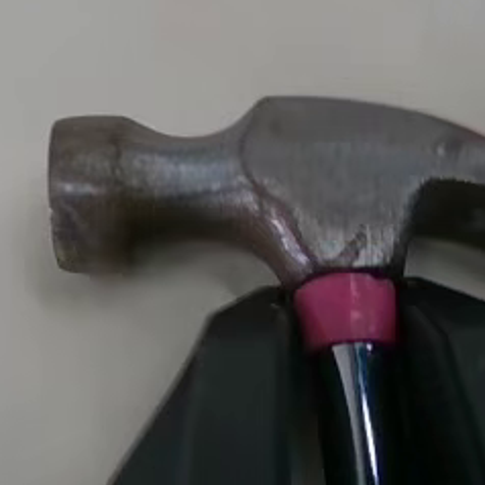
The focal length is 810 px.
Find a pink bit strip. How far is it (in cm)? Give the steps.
Pixel: (341, 310)
Opposite edges: (299, 314), (394, 305)
Size in pixels = √((394 − 299)² + (314 − 305)²) = 95 px
Actual size ≈ 1.1 cm
Distance = focal length × actual size ÷ size in pixels = 810 × 1.1 ÷ 95 = 9.4 cm
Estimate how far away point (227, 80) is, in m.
0.127
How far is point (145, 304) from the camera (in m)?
0.106
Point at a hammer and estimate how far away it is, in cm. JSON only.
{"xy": [318, 184], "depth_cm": 9.7}
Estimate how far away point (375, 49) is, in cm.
13.2
